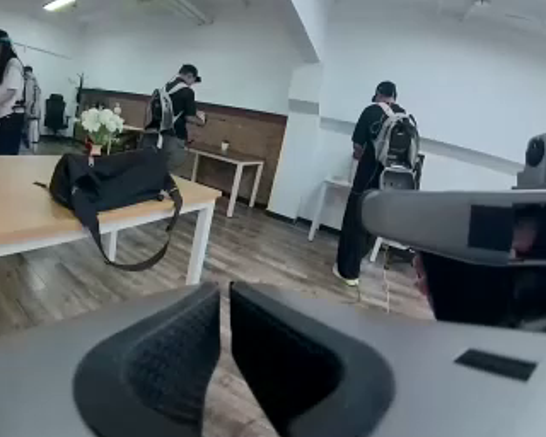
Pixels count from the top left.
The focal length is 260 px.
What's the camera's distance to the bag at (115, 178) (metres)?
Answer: 0.669 m
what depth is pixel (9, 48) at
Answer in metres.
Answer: 1.122 m
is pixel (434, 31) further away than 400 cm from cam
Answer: No
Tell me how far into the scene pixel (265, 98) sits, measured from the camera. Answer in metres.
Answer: 3.374 m
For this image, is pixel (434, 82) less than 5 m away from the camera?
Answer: Yes
